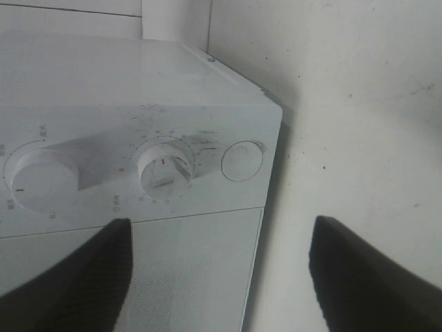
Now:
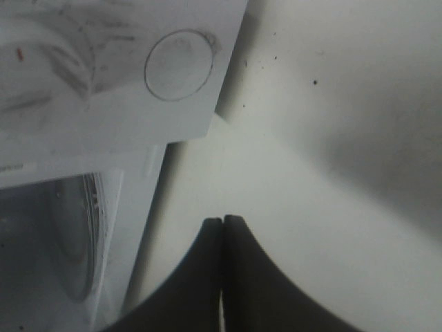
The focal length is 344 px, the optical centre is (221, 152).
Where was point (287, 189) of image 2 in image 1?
hidden
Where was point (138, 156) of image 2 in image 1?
[220, 216]
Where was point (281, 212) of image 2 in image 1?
hidden
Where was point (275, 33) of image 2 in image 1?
[301, 138]
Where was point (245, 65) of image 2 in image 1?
[288, 157]
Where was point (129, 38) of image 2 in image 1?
[212, 148]
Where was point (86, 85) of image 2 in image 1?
[190, 173]
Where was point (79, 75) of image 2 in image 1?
[187, 169]
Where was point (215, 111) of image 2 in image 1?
[273, 188]
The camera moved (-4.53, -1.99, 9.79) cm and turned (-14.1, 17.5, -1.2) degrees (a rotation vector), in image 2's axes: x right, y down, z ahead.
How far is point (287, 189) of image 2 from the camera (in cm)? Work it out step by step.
In image 1: hidden, so can't triangulate
Depth by eye ≈ 17.6 cm
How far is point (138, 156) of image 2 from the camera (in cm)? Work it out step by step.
In image 1: (220, 216)
Lens distortion: small
Corrected for the turn = (220, 216) rotated by (14.1, -17.5, 1.2) degrees = (111, 130)
Shift in x = 111 - 138 = -27 px
Pixels from centre = 111 - 221 = -110 px
Depth = (focal length * move right - pixels from centre * move ahead) / shift = (344 * (-4.53) - (-110) * 9.79) / (-27) = (-1558.32 - (-1076.9)) / (-27) = -481.42 / (-27) = 17.8 cm
